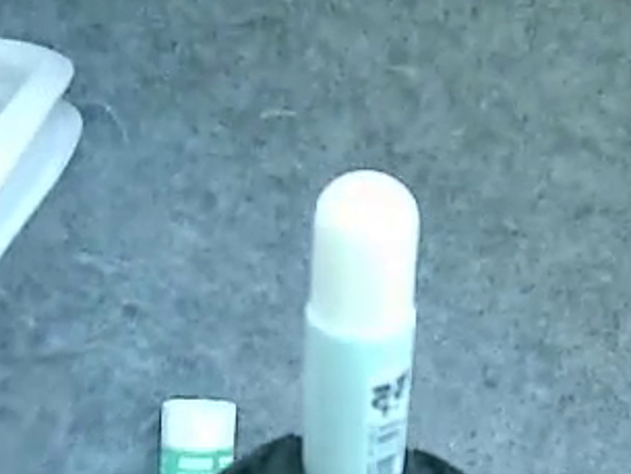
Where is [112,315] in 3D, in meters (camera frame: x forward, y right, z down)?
(0.273, -0.058, 0.023)

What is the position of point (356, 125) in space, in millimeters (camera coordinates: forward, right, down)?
(274, 12, -32)

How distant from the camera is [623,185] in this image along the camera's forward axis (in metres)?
0.267

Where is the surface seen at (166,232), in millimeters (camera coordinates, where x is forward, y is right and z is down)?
(275, -43, -1)

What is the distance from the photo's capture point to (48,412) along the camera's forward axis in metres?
0.271

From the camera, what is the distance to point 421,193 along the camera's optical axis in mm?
270

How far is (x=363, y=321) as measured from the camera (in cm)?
10.7

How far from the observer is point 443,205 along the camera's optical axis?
0.270 metres

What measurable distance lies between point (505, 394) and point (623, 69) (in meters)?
0.102

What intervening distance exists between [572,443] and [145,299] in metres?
0.129

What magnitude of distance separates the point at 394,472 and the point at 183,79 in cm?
18.5

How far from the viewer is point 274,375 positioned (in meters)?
0.268

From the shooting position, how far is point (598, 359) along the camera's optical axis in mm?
262

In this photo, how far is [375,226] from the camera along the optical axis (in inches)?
4.09

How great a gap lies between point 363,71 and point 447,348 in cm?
8.5

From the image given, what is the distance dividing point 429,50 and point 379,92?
0.062ft

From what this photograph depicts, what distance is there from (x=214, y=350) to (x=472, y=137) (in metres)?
0.097

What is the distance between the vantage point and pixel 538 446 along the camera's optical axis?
0.261 m
